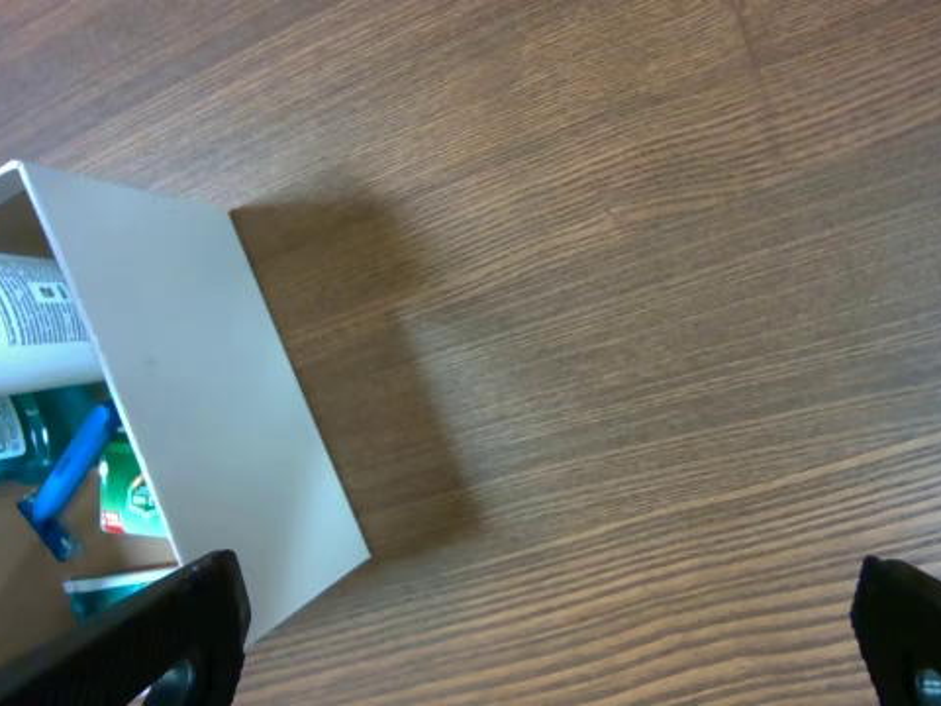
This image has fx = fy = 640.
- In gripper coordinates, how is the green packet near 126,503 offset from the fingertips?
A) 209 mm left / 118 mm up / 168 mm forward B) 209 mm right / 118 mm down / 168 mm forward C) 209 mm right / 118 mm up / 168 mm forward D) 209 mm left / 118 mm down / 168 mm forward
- D)
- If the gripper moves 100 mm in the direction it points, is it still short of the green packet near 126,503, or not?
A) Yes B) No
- A)
